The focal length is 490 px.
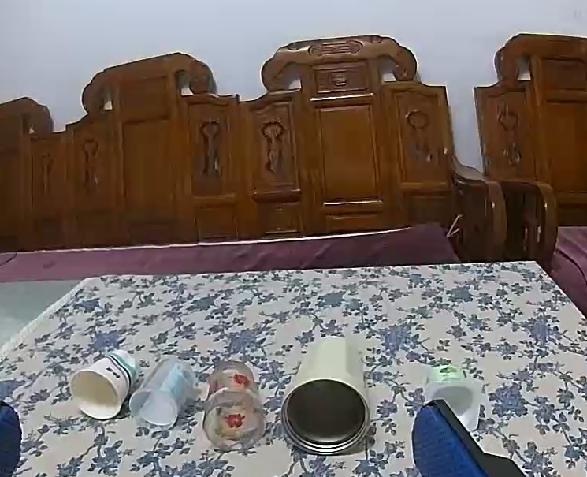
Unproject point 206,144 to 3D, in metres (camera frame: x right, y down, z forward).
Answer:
(-0.297, -0.331, 1.663)

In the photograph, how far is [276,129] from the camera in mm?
1623

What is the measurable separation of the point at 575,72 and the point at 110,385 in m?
1.699

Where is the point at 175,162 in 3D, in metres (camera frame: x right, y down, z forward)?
(-0.416, -0.274, 1.685)

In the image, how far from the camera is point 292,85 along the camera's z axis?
161.2 centimetres

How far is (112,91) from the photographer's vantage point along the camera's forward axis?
169.0 centimetres

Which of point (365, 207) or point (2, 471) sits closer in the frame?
point (2, 471)

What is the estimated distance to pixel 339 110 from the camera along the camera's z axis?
1.587 m

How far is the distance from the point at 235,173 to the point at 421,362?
3.804 feet

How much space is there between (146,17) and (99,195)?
0.710 metres

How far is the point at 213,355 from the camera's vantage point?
685mm

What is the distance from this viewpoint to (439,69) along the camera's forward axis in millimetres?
1549

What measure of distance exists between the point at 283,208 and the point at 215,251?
280 mm

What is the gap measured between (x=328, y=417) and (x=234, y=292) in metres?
0.469

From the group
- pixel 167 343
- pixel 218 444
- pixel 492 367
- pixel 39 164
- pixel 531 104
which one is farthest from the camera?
pixel 39 164

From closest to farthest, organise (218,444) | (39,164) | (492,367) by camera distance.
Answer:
(218,444), (492,367), (39,164)

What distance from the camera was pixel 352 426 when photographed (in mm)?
474

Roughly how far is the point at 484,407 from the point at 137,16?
1.715m

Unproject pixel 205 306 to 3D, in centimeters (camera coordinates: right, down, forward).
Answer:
(-15.8, 12.2, 85.8)

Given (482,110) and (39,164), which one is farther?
(39,164)

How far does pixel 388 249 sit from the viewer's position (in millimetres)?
1390

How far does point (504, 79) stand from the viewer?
149.6 centimetres

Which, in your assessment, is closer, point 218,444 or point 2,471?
point 2,471
